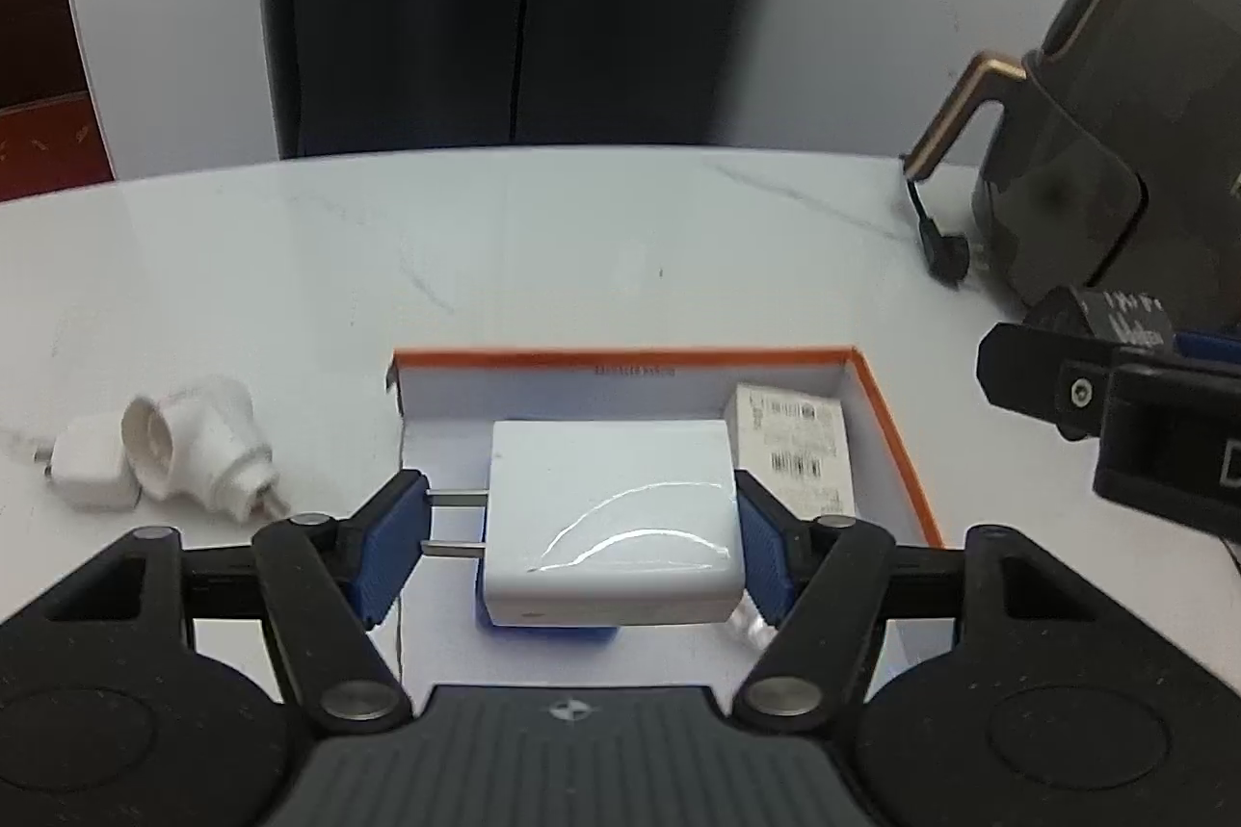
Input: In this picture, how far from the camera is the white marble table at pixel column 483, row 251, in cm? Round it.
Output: 45
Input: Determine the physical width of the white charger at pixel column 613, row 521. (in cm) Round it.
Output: 5
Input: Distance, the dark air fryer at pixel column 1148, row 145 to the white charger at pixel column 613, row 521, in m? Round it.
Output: 0.44
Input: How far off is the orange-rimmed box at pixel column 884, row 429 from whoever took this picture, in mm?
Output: 329
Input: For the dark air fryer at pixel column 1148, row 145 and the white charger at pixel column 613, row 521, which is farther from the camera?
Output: dark air fryer
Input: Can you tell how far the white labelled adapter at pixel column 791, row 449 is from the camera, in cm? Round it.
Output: 33
